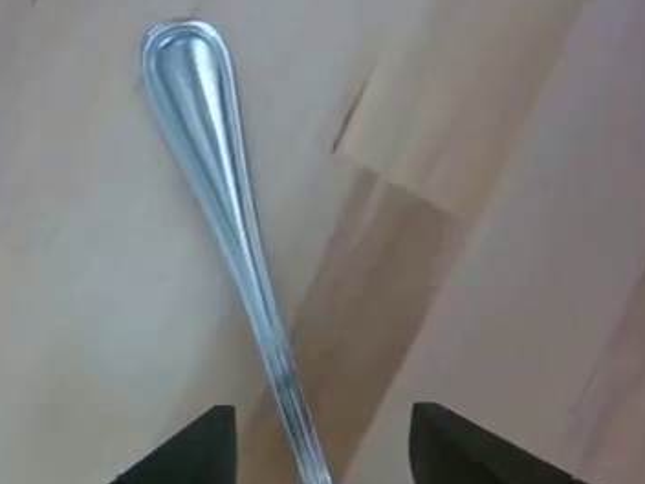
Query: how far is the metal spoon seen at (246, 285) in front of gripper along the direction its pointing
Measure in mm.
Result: Approximately 40 millimeters
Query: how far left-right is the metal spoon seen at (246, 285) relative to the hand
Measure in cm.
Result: Left 1.8 centimeters
